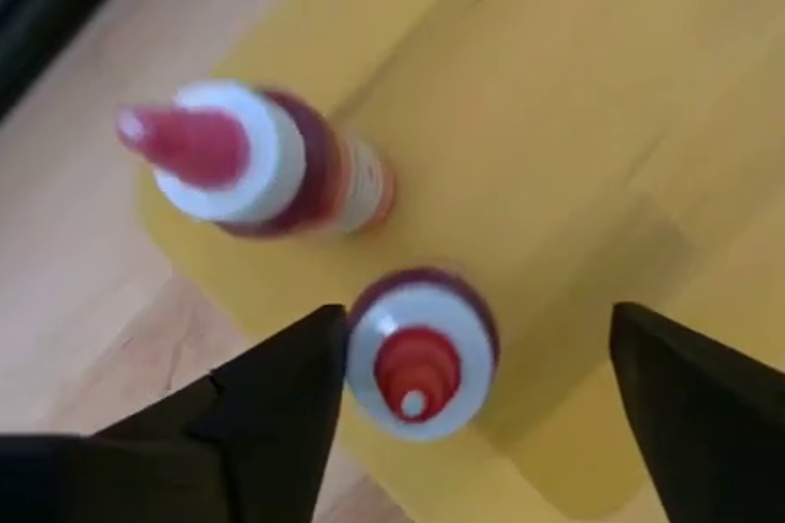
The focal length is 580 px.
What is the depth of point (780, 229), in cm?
18.7
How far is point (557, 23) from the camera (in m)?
0.196
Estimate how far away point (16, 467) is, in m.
0.035
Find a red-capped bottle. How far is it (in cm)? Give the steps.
Position in the image: (419, 353)
Edges: (348, 351), (497, 357)
Span in pixels = sqrt((497 - 348)^2 + (357 - 351)^2) = 149 px
Actual span ≈ 2.7 cm
Distance from the camera = focal length * actual span / span in pixels = 580 * 2.7 / 149 = 10.5 cm
